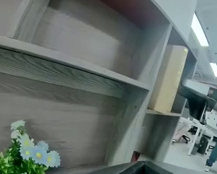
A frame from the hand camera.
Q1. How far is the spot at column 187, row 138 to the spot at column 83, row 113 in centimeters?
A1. 359.3 centimetres.

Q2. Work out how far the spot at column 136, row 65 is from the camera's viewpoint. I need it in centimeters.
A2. 36.3 centimetres.

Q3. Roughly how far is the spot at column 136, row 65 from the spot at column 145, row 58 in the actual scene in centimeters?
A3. 4.1 centimetres.

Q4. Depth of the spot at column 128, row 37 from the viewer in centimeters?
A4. 37.7 centimetres.

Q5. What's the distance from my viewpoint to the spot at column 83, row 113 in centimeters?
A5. 35.4 centimetres.

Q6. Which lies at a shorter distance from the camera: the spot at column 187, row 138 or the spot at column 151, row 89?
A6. The spot at column 151, row 89.

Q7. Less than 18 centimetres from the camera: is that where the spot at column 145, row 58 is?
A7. No.

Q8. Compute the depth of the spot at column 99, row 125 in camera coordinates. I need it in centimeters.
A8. 38.5 centimetres.

